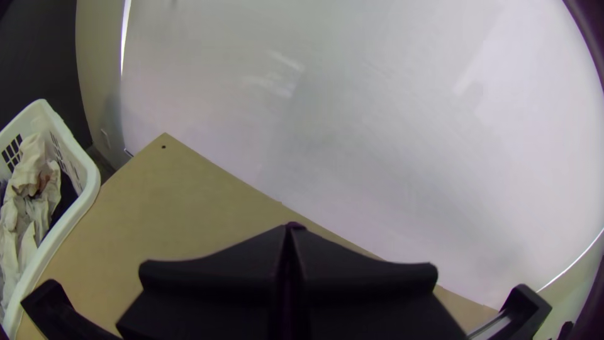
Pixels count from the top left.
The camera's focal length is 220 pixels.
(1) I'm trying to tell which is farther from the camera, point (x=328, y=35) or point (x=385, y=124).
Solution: Point (x=385, y=124).
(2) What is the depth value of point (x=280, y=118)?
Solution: Approximately 36.8 centimeters.
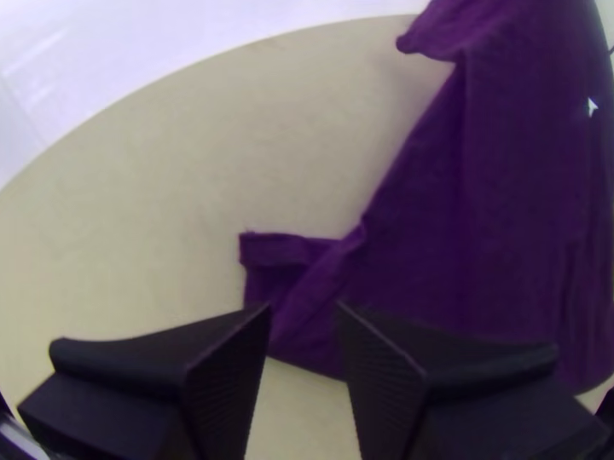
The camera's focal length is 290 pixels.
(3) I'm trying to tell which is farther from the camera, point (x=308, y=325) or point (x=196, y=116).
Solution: Point (x=196, y=116).
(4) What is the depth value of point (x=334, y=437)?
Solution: Approximately 17.3 centimeters.
